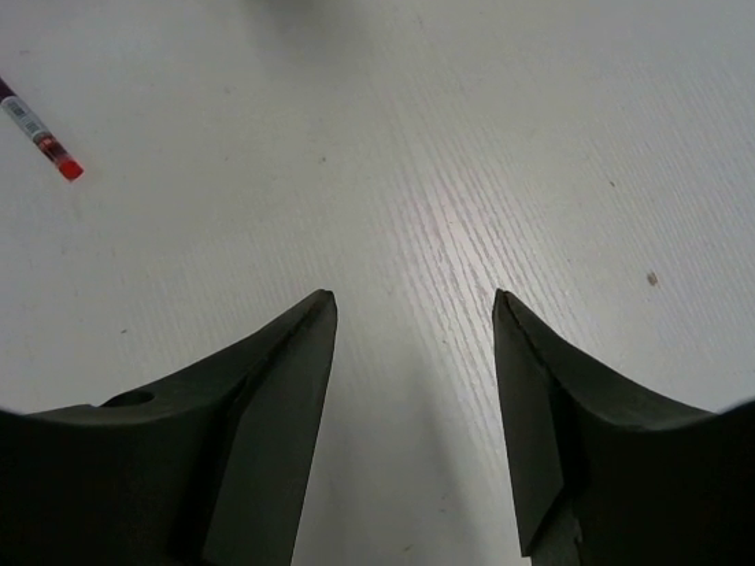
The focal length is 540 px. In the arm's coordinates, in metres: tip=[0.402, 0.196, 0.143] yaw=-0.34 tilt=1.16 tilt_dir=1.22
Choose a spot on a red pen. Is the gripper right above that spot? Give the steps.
Red pen: at (14, 106)
Where the gripper would land: (415, 345)
Error right in the picture ≈ -0.221 m
Error up in the picture ≈ 0.124 m
Picture right, in the arm's axes = (cos(yaw), sin(yaw)) = (cos(-0.34), sin(-0.34)) = (0.943, -0.333)
Picture up, in the arm's axes = (-sin(yaw), cos(yaw)) = (0.333, 0.943)
Move = error right × picture right + error up × picture up = -0.221 × (0.943, -0.333) + 0.124 × (0.333, 0.943) = (-0.167, 0.191) m
New position = tip + move = (0.402, 0.196) + (-0.167, 0.191) = (0.235, 0.387) m
Distance to move = √((-0.167)² + 0.191²) = 0.254 m
Lined up (within 0.02 m)? 0.254 ≥ 0.02, so no
